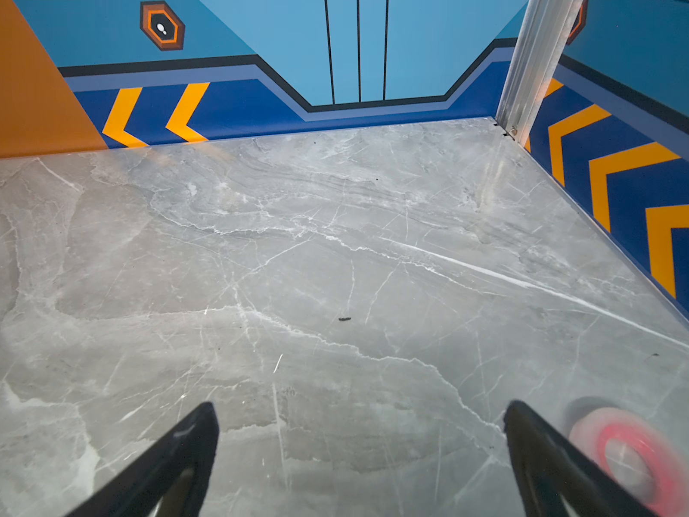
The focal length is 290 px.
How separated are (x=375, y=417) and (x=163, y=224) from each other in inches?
10.00

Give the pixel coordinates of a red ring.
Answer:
[628,457]

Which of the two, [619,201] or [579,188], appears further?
[579,188]

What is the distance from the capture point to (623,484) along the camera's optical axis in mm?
139

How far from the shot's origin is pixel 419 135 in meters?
0.371

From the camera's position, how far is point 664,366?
17.1 cm

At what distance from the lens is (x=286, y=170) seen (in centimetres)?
33.5

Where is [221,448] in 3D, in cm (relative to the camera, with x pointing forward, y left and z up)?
(16.7, 6.7, -9.8)

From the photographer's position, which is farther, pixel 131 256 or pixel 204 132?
pixel 204 132

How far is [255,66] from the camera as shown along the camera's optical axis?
371mm

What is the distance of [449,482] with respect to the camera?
0.484 feet

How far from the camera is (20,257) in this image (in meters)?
0.272

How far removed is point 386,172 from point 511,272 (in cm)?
16.6

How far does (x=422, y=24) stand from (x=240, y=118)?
0.268 m

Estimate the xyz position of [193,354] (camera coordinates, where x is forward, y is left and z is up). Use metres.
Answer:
(0.203, 0.100, -0.060)

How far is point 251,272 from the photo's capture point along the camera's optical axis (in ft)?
0.800

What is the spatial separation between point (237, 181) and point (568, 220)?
338 millimetres

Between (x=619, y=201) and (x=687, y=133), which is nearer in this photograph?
(x=687, y=133)
